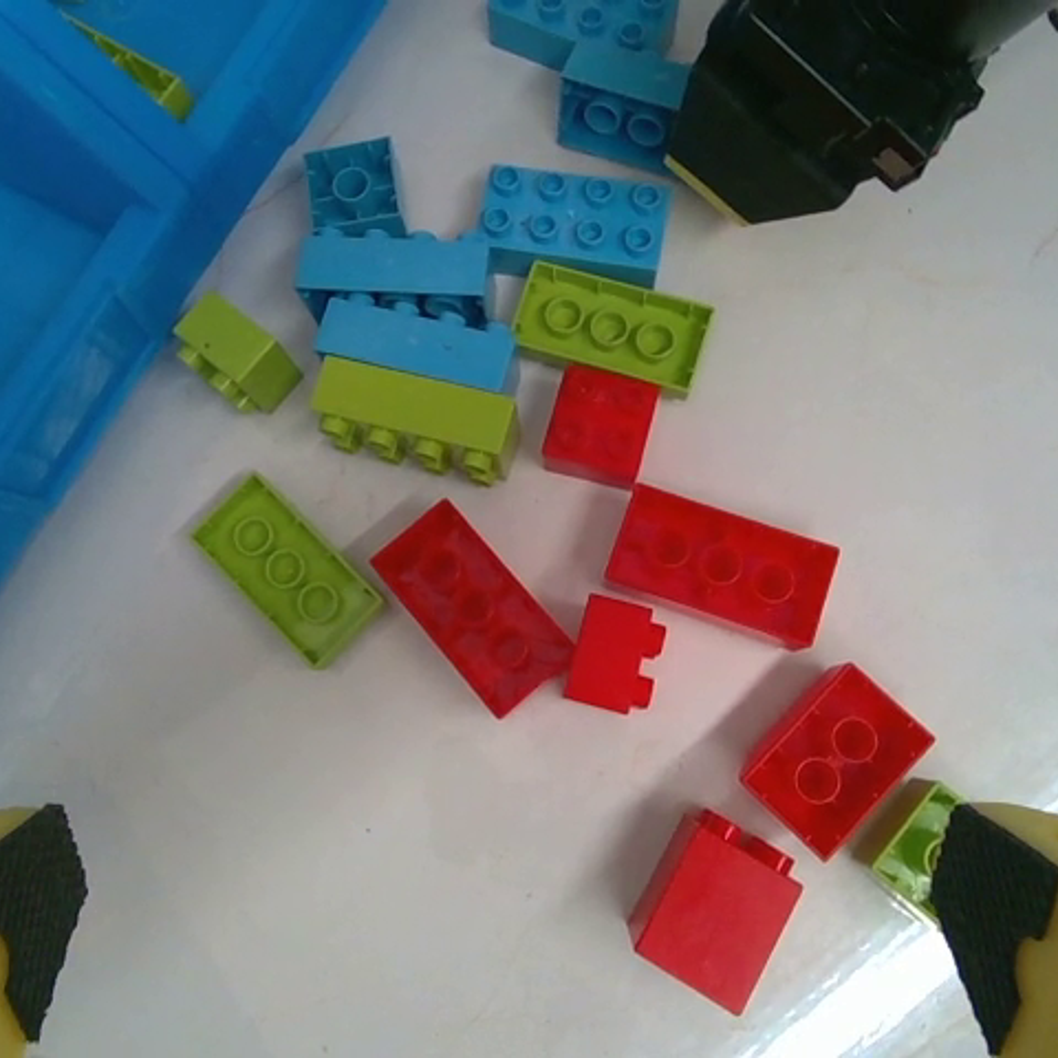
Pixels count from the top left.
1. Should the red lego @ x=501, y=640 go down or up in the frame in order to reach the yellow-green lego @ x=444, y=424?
Up
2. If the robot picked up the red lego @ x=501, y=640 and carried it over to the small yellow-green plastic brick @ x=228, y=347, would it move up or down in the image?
Up
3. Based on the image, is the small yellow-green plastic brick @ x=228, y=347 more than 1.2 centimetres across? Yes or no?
Yes
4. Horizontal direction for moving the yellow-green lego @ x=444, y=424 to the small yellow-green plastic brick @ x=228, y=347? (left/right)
Left
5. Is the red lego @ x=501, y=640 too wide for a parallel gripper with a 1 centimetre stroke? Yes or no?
Yes
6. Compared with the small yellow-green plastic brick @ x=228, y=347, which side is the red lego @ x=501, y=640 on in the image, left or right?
Right
